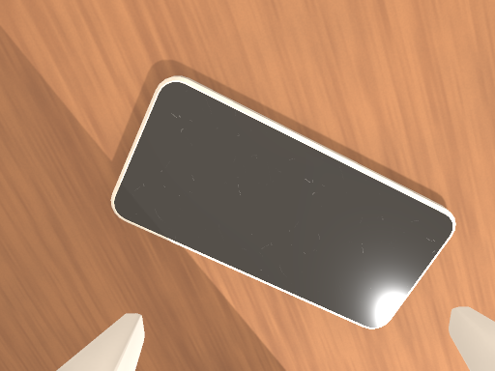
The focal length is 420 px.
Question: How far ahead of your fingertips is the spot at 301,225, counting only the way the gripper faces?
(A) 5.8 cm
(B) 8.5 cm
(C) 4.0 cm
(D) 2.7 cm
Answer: B

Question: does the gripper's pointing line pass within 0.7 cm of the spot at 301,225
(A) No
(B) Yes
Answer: A

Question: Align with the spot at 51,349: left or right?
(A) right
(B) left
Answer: B

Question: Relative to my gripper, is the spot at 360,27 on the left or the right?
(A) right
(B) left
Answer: A

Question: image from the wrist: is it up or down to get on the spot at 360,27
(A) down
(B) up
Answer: B

